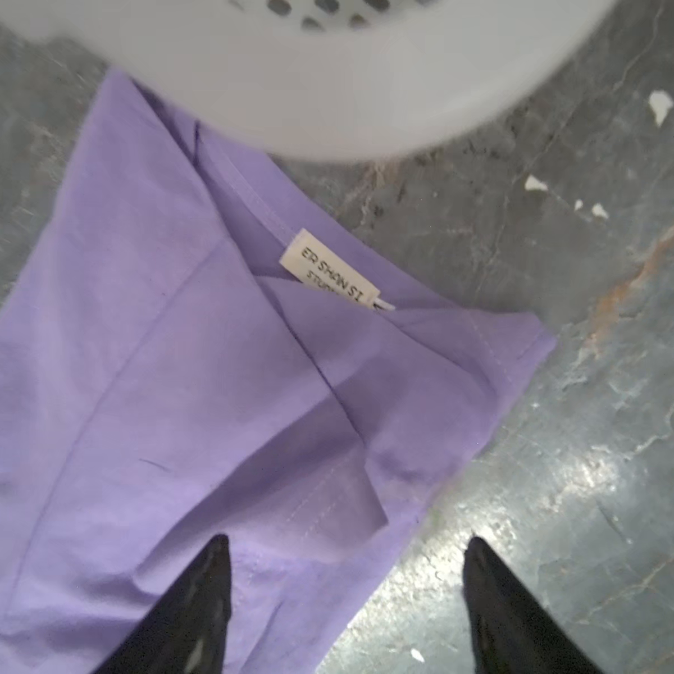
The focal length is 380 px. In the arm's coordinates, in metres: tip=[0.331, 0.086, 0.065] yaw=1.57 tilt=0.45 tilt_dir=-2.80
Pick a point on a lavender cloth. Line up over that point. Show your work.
Lavender cloth: pixel (182, 399)
Going straight down, the gripper lands at: (368, 465)
Error right in the image ≈ -0.074 m
Error up in the image ≈ 0.025 m
Image right, in the arm's axes = (cos(yaw), sin(yaw)) = (cos(1.57), sin(1.57)) = (0.001, 1.000)
Image up, in the arm's axes = (-sin(yaw), cos(yaw)) = (-1.000, 0.001)
Move = error right · image right + error up · image up = -0.074 · (0.001, 1.000) + 0.025 · (-1.000, 0.001) = (-0.025, -0.074) m
New position = tip + move = (0.331, 0.086) + (-0.025, -0.074) = (0.306, 0.012) m
Length of the move = √((-0.025)² + (-0.074)²) = 0.078 m
Lined up to begin with (within 0.02 m)? 0.078 ≥ 0.02, so no
